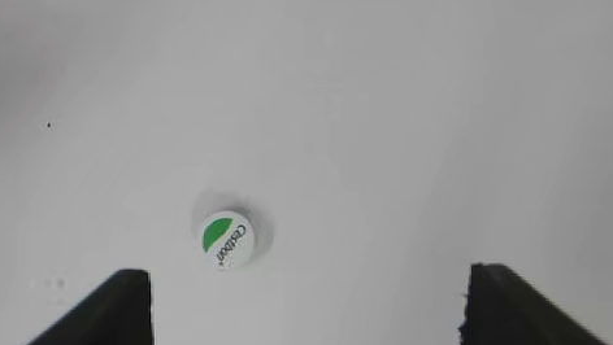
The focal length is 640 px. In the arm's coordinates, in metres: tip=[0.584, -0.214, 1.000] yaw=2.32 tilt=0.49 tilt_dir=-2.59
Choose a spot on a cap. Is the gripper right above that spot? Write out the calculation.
Cap: at (227, 240)
Spot straight below the gripper: (262, 251)
Error right in the picture ≈ -0.018 m
Error up in the picture ≈ 0.007 m
Picture right, in the arm's axes = (cos(yaw), sin(yaw)) = (cos(2.32), sin(2.32)) = (-0.681, 0.732)
Picture up, in the arm's axes = (-sin(yaw), cos(yaw)) = (-0.732, -0.681)
Move = error right * picture right + error up * picture up = -0.018 * (-0.681, 0.732) + 0.007 * (-0.732, -0.681) = (0.007, -0.018) m
Target = tip + move = (0.584, -0.214) + (0.007, -0.018) = (0.591, -0.232) m
Length of the move = sqrt(0.007^2 + (-0.018)^2) = 0.019 m
Lined up (within 0.02 m)? 0.019 < 0.02, so yes
